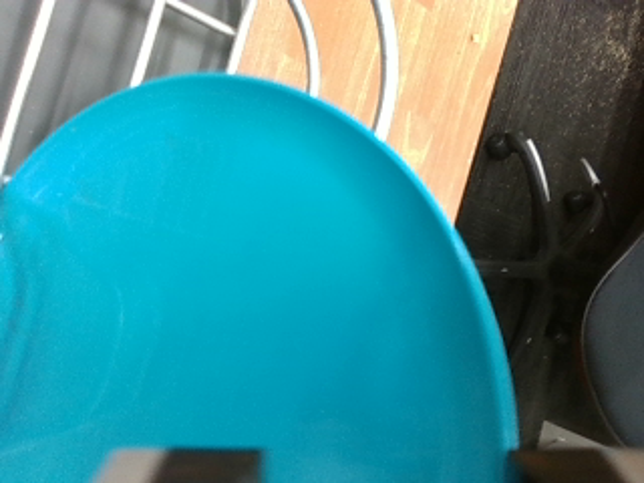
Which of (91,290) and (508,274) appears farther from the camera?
(508,274)

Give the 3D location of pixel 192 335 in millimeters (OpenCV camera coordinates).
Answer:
(-38, 25, 166)

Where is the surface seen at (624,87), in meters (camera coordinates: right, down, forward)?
(0.815, -0.426, 1.729)

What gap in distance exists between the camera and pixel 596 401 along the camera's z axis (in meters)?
1.120

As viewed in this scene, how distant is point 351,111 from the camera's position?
0.317 m

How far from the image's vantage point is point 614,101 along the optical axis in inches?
67.44

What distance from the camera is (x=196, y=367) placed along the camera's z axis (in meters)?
0.164

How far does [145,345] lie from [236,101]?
72mm

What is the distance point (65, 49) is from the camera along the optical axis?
0.209m

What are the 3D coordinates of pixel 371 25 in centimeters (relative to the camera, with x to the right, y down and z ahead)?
(2.0, -11.0, 31.6)

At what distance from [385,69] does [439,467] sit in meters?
0.107

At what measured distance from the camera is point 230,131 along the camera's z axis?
0.159 m

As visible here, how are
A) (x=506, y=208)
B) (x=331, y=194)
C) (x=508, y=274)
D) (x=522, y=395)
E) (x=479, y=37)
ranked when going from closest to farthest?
1. (x=331, y=194)
2. (x=479, y=37)
3. (x=508, y=274)
4. (x=506, y=208)
5. (x=522, y=395)

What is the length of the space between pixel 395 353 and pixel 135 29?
0.156 metres

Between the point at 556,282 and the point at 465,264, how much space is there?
4.502 feet

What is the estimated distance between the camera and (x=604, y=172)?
5.683 ft

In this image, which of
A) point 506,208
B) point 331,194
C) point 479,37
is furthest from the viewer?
point 506,208

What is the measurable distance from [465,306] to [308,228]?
45 millimetres

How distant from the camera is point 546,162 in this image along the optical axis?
157.9 cm

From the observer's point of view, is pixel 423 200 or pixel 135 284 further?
pixel 135 284

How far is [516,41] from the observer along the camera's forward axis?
1.455 m

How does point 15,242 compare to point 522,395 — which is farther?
point 522,395

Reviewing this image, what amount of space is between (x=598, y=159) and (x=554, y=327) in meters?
0.477
